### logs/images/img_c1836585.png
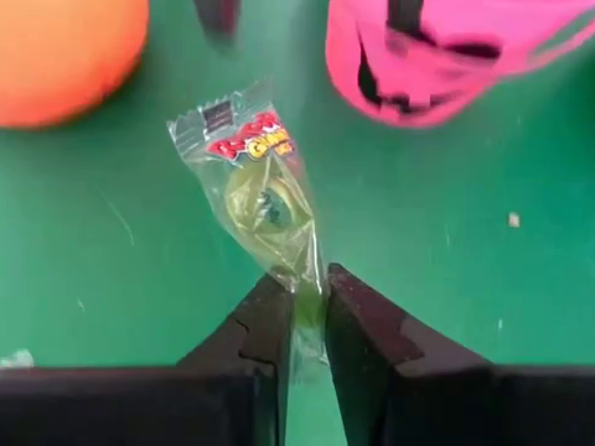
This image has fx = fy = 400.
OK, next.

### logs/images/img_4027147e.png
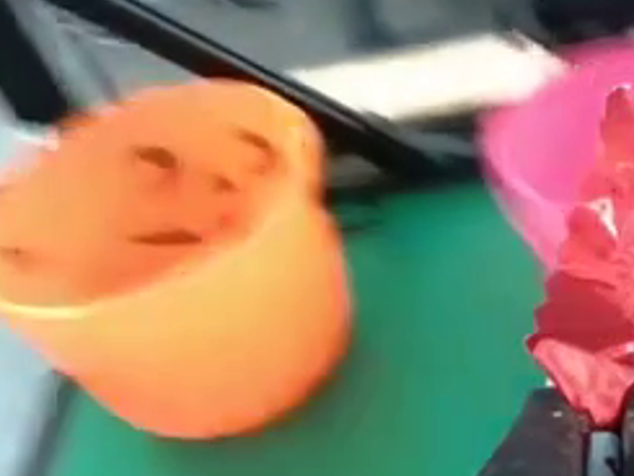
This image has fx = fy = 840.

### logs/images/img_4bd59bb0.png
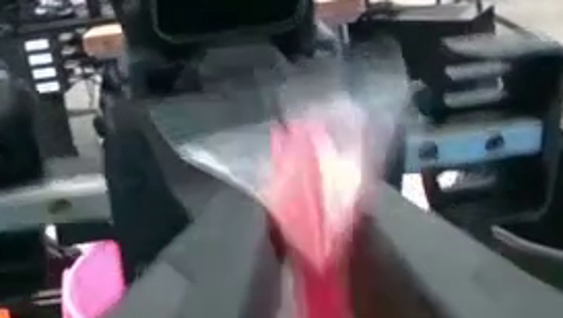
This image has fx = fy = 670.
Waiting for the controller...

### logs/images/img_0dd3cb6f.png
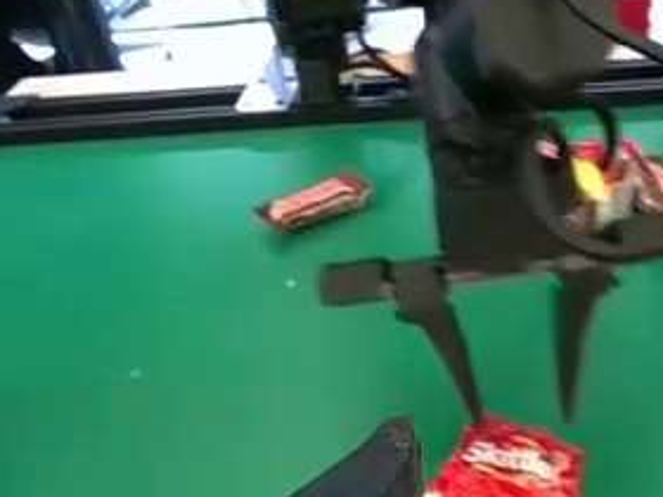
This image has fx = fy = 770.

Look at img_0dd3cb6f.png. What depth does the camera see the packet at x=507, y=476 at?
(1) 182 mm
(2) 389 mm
(2)
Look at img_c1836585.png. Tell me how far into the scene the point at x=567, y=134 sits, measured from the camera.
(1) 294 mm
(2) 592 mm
(1)
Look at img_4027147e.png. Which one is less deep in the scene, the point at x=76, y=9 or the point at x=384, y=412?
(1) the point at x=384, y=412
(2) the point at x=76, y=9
(1)
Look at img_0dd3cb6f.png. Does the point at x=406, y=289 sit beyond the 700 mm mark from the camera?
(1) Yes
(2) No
(2)
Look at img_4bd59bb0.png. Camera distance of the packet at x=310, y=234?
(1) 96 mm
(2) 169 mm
(1)
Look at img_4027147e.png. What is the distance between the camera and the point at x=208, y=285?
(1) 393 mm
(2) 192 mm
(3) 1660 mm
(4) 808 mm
(1)
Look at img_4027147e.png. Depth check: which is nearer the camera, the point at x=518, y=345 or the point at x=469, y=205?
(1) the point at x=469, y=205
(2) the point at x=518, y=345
(2)
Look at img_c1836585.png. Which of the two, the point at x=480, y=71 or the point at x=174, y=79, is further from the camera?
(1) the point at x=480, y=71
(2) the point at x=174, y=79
(2)
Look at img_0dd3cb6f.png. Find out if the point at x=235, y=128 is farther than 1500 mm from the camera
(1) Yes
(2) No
(2)
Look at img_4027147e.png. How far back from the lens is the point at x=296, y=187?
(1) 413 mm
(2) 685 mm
(1)
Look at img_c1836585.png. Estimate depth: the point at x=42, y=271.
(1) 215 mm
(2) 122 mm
(1)
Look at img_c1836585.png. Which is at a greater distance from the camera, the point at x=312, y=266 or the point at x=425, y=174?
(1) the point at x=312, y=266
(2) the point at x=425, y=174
(2)
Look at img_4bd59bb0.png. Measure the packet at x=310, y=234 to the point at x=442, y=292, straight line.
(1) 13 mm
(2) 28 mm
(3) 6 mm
(2)
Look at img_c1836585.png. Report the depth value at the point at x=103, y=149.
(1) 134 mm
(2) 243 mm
(2)
